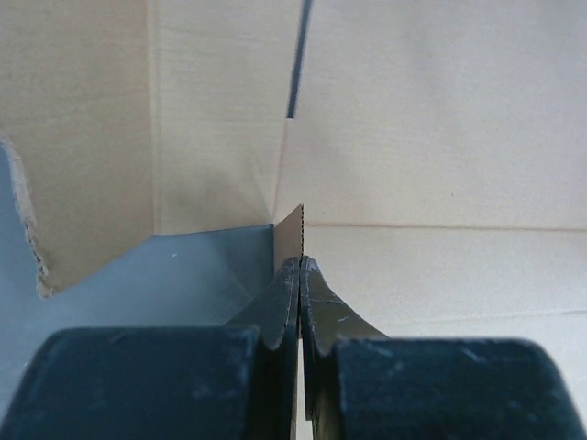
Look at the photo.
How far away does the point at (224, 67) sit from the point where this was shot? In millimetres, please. ~165 millimetres
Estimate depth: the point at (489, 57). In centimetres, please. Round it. ~24 centimetres
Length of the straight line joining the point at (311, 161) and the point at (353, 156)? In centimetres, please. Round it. ~3 centimetres
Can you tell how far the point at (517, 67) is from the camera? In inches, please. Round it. ~10 inches
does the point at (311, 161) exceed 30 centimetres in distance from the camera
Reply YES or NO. NO
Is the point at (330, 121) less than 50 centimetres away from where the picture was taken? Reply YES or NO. YES
